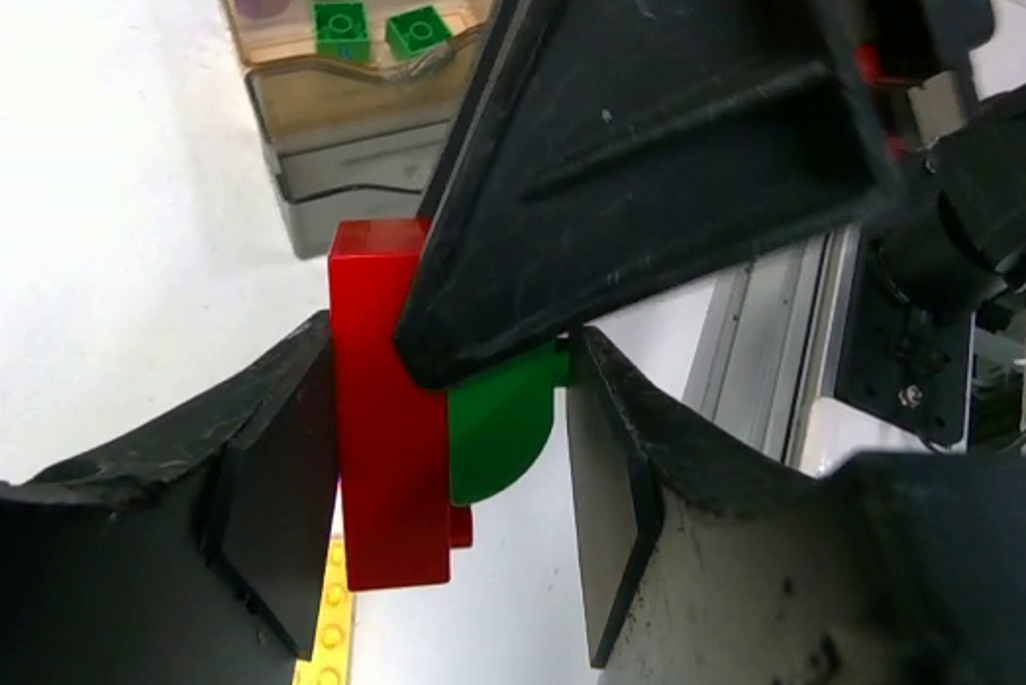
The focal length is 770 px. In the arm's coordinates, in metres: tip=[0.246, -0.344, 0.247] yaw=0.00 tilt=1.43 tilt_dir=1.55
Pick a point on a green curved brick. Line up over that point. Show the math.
Green curved brick: pixel (499, 409)
Going straight down, the gripper lands at: (457, 340)
Offset right in the picture ~ 0.007 m
Offset up in the picture ~ -0.016 m
Picture right, in the arm's axes = (cos(yaw), sin(yaw)) = (cos(0.00), sin(0.00)) = (1.000, 0.000)
Picture up, in the arm's axes = (-sin(yaw), cos(yaw)) = (0.000, 1.000)
Move = offset right * picture right + offset up * picture up = 0.007 * (1.000, 0.000) + (-0.016) * (0.000, 1.000) = (0.007, -0.016) m
New position = tip + move = (0.246, -0.344) + (0.007, -0.016) = (0.253, -0.360) m
Distance to move = sqrt(0.007**2 + (-0.016)**2) = 0.017 m
Already lined up (within 0.02 m)? 0.017 < 0.02, so yes
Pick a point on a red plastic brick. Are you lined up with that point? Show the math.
Red plastic brick: pixel (395, 424)
Going straight down, the gripper lands at: (457, 340)
Offset right in the picture ~ -0.011 m
Offset up in the picture ~ -0.019 m
Picture right, in the arm's axes = (cos(yaw), sin(yaw)) = (cos(0.00), sin(0.00)) = (1.000, 0.000)
Picture up, in the arm's axes = (-sin(yaw), cos(yaw)) = (0.000, 1.000)
Move = offset right * picture right + offset up * picture up = -0.011 * (1.000, 0.000) + (-0.019) * (0.000, 1.000) = (-0.011, -0.019) m
New position = tip + move = (0.246, -0.344) + (-0.011, -0.019) = (0.235, -0.363) m
Distance to move = sqrt((-0.011)**2 + (-0.019)**2) = 0.022 m
Lined up (within 0.02 m)? 0.022 >= 0.02, so no
